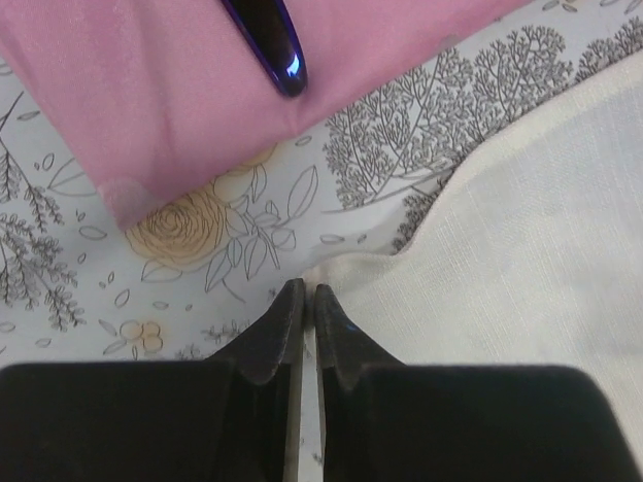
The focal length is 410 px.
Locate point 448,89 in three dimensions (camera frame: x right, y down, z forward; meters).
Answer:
(0.043, -0.052, 0.139)

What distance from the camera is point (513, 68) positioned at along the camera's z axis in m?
0.14

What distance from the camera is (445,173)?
147mm

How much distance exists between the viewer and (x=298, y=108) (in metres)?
0.14

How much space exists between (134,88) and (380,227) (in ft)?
0.31

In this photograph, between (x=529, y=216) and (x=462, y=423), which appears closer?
(x=462, y=423)

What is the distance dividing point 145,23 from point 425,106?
0.09m

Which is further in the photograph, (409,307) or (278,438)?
(409,307)

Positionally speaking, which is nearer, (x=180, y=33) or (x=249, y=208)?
(x=180, y=33)

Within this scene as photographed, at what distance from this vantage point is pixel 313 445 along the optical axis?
0.592ft

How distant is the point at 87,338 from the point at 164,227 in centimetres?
5.9

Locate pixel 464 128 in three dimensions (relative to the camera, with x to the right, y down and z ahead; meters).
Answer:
(0.050, -0.040, 0.143)

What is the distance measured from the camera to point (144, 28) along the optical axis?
0.397 ft

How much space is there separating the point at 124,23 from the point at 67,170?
55 millimetres

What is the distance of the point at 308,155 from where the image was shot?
0.14 m

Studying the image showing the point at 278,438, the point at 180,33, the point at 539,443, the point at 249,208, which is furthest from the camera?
the point at 249,208

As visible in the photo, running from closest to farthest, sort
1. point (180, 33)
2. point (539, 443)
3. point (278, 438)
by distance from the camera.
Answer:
point (539, 443)
point (278, 438)
point (180, 33)

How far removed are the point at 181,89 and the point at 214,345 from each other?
0.321 feet

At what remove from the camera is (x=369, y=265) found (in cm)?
15.4

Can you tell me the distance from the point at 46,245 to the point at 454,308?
16.0 centimetres

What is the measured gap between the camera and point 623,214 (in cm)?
15.3

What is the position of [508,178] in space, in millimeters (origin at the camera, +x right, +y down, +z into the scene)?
(68, -23, 148)

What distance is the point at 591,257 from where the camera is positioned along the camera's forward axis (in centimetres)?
15.8
